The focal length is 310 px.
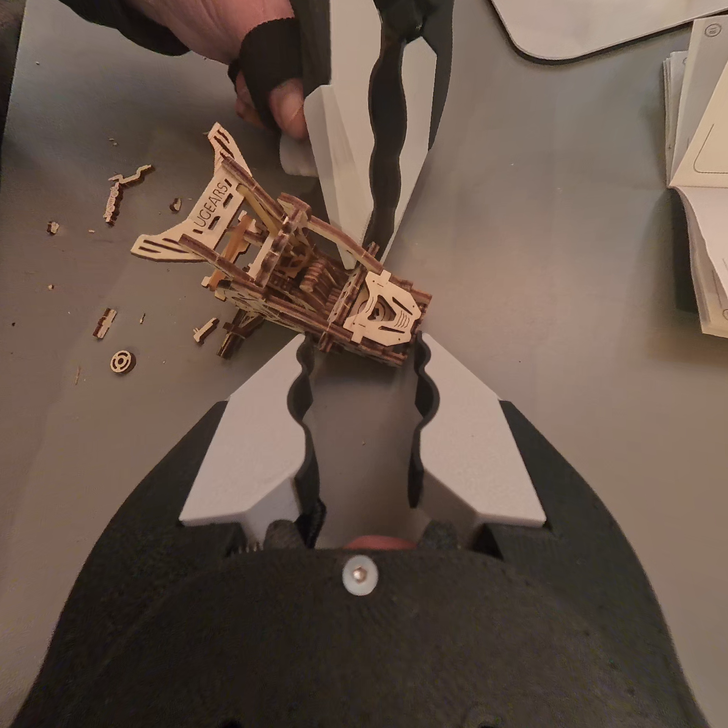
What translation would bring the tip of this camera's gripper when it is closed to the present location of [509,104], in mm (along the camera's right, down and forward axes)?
(88, -142, 33)

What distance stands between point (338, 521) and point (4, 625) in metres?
0.172

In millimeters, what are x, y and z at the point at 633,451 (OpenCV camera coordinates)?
(114, 37, 129)

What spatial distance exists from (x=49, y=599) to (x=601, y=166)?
35.9 centimetres

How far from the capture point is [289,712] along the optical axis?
1.46 inches

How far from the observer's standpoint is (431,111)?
5.83 inches

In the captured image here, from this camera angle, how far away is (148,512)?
62 millimetres

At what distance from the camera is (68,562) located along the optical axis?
0.499 ft

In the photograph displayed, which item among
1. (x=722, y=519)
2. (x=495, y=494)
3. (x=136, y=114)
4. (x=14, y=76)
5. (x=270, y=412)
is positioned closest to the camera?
(x=495, y=494)

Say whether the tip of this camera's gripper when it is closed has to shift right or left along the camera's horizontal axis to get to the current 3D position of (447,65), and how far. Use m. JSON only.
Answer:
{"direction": "right", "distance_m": 0.041}

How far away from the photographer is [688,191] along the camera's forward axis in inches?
5.80

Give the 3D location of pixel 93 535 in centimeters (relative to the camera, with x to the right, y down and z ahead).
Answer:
(-13.6, 8.7, 15.4)

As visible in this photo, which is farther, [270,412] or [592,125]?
[592,125]

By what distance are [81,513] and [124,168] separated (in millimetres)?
229

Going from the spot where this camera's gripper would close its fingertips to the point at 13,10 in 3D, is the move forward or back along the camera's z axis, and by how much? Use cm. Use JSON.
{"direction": "forward", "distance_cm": 14.8}

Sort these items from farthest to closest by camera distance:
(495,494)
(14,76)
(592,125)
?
(14,76) → (592,125) → (495,494)

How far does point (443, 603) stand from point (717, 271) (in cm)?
16.6

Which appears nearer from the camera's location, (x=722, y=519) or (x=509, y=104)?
(x=722, y=519)

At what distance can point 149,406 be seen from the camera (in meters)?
0.169

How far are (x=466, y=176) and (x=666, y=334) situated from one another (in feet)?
0.423

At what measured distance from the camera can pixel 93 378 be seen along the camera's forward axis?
0.586 feet

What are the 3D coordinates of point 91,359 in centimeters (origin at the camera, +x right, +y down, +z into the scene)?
(-16.2, -0.3, 18.2)

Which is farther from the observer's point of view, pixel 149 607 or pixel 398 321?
pixel 398 321

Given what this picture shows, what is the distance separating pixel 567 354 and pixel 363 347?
96mm

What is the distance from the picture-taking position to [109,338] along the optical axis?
184 millimetres

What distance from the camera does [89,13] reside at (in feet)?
0.536

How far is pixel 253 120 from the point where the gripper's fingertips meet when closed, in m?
0.140
